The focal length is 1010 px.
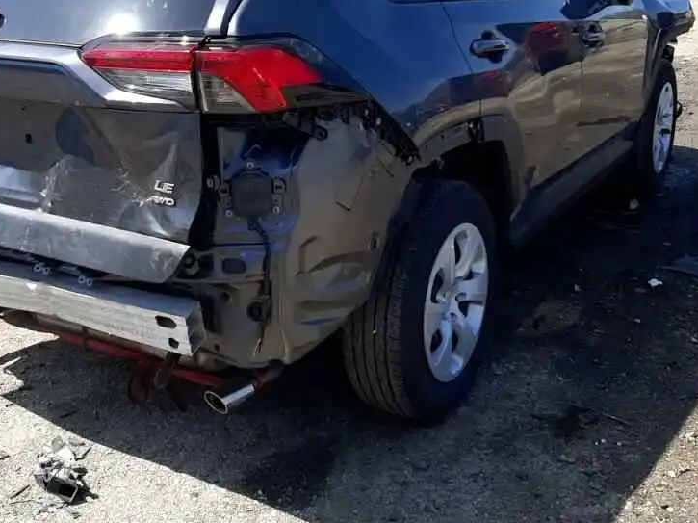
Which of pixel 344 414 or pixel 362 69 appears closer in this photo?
pixel 362 69

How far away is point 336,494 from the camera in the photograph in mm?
3345

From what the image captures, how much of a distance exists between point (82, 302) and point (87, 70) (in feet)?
2.27

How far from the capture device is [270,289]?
2.85m

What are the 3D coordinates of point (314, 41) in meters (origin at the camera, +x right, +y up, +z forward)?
(-0.10, 0.62, 2.83)

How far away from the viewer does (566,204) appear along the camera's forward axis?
190 inches

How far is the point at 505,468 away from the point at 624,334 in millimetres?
1274

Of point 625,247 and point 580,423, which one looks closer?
point 580,423

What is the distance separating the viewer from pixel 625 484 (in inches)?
136

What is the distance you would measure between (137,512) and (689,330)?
2.59 meters

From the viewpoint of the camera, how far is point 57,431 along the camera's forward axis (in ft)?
12.0

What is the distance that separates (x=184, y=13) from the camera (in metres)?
2.76

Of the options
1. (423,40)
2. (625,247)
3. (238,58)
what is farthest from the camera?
(625,247)

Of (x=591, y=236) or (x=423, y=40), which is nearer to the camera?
(x=423, y=40)

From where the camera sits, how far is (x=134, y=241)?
2857 millimetres

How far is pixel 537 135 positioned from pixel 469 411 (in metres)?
1.17

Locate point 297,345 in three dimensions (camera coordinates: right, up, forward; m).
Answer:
(-0.15, -0.24, 2.98)

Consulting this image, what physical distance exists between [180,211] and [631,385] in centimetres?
212

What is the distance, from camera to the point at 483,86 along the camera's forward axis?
3.63 m

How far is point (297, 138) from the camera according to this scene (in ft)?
9.15

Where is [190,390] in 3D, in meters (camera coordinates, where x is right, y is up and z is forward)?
(-0.61, -0.49, 3.87)

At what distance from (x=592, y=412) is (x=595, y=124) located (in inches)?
63.8

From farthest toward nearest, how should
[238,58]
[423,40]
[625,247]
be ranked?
[625,247], [423,40], [238,58]
